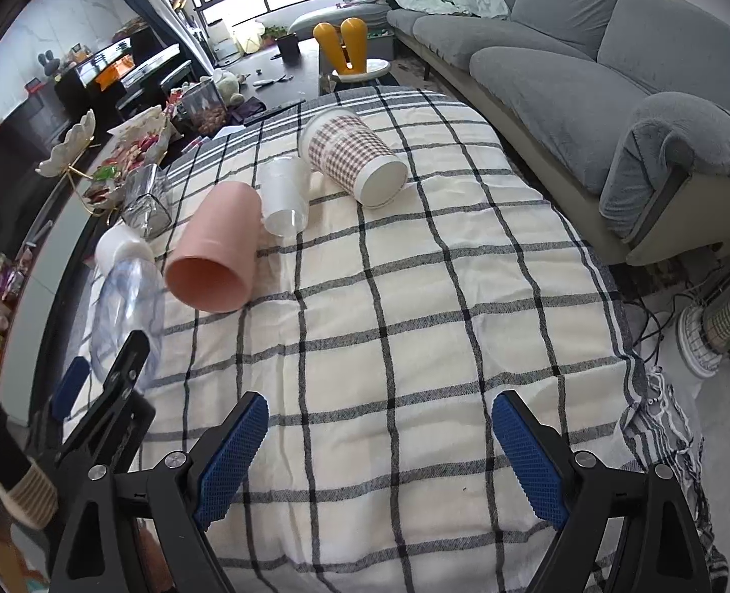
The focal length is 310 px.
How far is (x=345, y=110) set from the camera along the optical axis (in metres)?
0.261

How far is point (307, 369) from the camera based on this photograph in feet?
0.689

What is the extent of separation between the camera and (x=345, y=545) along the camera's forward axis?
14.5 cm

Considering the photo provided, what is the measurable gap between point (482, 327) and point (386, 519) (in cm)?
13.9

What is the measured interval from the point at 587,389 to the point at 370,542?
16.9 cm

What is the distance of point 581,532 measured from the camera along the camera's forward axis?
0.040 meters

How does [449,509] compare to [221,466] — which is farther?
[449,509]

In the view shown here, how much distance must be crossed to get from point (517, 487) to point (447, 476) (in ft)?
0.147

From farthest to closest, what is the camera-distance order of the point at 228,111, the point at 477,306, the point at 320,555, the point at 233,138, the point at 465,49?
the point at 465,49, the point at 228,111, the point at 233,138, the point at 477,306, the point at 320,555

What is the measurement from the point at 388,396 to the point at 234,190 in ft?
0.698

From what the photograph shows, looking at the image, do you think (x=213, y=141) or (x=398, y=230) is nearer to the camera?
(x=398, y=230)

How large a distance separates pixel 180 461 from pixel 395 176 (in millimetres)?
248

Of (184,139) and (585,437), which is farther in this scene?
(184,139)

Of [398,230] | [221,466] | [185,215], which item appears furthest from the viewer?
[185,215]

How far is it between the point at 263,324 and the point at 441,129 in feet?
0.943

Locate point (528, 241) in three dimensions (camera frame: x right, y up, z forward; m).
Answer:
(0.132, 0.046, 0.226)

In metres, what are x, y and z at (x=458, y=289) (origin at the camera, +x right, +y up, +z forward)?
(0.067, 0.005, 0.217)

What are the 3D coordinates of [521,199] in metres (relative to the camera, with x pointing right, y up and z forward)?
(0.141, 0.090, 0.249)

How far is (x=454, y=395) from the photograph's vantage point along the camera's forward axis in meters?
0.182

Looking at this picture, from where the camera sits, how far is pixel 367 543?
0.471ft

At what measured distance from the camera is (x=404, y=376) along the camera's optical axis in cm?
19.4

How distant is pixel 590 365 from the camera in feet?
0.552

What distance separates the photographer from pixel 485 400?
0.175m
